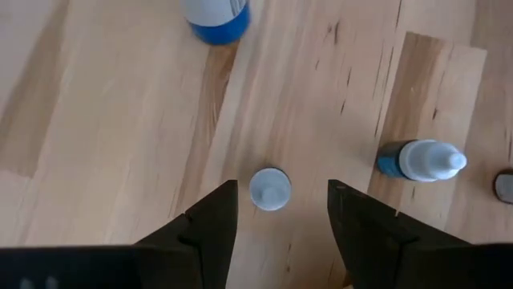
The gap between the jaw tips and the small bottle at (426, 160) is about 2.2 inches.
